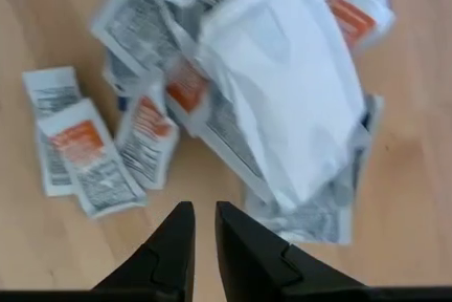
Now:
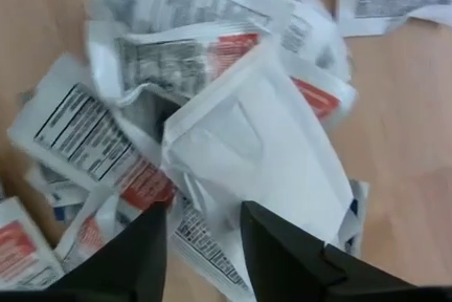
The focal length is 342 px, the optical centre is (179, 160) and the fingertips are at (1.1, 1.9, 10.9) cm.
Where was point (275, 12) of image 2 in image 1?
out of view
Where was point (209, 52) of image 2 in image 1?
out of view
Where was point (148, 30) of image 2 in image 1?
out of view
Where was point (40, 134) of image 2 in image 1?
[109, 25]
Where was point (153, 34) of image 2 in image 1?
out of view
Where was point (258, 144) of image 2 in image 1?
[285, 46]
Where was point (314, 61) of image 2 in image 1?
out of view
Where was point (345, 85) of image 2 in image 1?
[384, 8]
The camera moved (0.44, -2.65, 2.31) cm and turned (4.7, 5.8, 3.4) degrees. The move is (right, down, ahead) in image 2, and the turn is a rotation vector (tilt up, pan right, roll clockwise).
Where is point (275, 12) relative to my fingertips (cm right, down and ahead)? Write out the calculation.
Same point in image 1: out of view, so can't triangulate
Depth ~ 10.5 cm
Right of the camera = (x - centre x) * depth / focal length = (275 - 179) * 10.5 / 342 = 2.9 cm
Down from the camera = (y - centre y) * depth / focal length = (12 - 160) * 10.5 / 342 = -4.5 cm
Offset = (right, down, depth) - fingertips = (2.9, -4.5, 10.5) - (1.1, 1.9, 10.9) = (1.8, -6.4, -0.4) cm
Would the fingertips close on that exact spot? no
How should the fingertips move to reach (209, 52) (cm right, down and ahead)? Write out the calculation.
Same point in image 1: out of view, so can't triangulate
Depth ~ 9.9 cm
Right of the camera = (x - centre x) * depth / focal length = (209 - 179) * 9.9 / 342 = 0.9 cm
Down from the camera = (y - centre y) * depth / focal length = (52 - 160) * 9.9 / 342 = -3.1 cm
Offset = (right, down, depth) - fingertips = (0.9, -3.1, 9.9) - (1.1, 1.9, 10.9) = (-0.2, -5.0, -1.0) cm
Would the fingertips close on that exact spot? no
